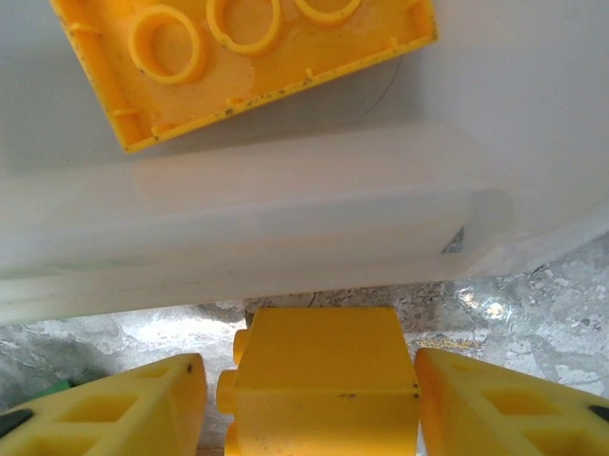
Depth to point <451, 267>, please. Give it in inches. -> 2.4 inches
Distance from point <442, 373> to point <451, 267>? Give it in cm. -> 2.8 centimeters
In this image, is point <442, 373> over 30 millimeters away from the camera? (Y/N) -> Y
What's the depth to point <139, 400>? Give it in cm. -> 6.7 centimeters
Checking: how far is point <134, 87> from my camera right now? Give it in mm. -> 73 millimeters
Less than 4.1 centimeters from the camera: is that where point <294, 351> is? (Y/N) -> N
